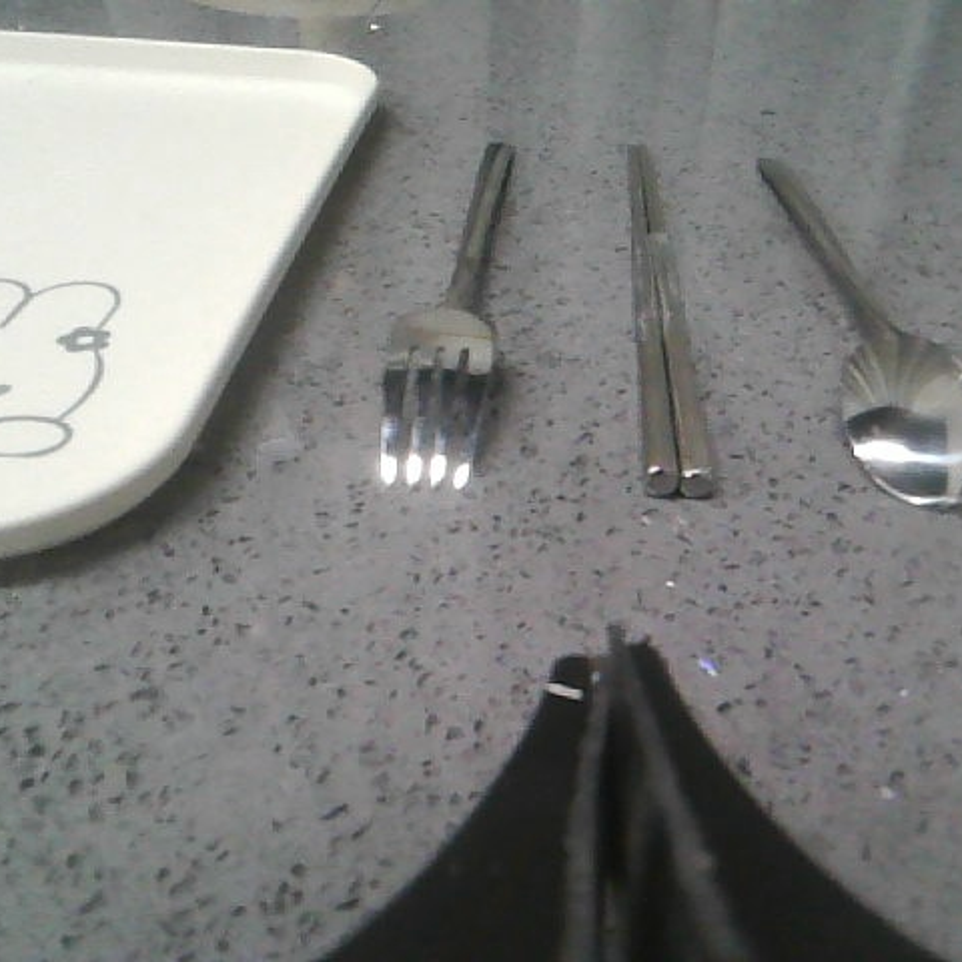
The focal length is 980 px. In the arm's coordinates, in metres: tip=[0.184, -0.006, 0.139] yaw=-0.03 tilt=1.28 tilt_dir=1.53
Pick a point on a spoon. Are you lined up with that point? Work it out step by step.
Spoon: pixel (900, 383)
Going straight down, the gripper lands at: (613, 887)
Error right in the image ≈ 0.070 m
Error up in the image ≈ 0.123 m
Image right, in the arm's axes = (cos(yaw), sin(yaw)) = (cos(-0.03), sin(-0.03)) = (1.000, -0.030)
Image up, in the arm's axes = (-sin(yaw), cos(yaw)) = (0.030, 1.000)
Move = error right × image right + error up × image up = 0.070 × (1.000, -0.030) + 0.123 × (0.030, 1.000) = (0.074, 0.121) m
Target = tip + move = (0.184, -0.006) + (0.074, 0.121) = (0.258, 0.115) m
Distance to move = √(0.074² + 0.121²) = 0.142 m
Lined up (within 0.02 m)? 0.142 ≥ 0.02, so no
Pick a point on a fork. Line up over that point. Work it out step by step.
Fork: pixel (443, 361)
Going straight down, the gripper lands at: (613, 887)
Error right in the image ≈ -0.035 m
Error up in the image ≈ 0.113 m
Image right, in the arm's axes = (cos(yaw), sin(yaw)) = (cos(-0.03), sin(-0.03)) = (1.000, -0.030)
Image up, in the arm's axes = (-sin(yaw), cos(yaw)) = (0.030, 1.000)
Move = error right × image right + error up × image up = -0.035 × (1.000, -0.030) + 0.113 × (0.030, 1.000) = (-0.032, 0.114) m
Target = tip + move = (0.184, -0.006) + (-0.032, 0.114) = (0.152, 0.108) m
Distance to move = √((-0.032)² + 0.114²) = 0.118 m
Lined up before the move (within 0.02 m)? 0.118 ≥ 0.02, so no
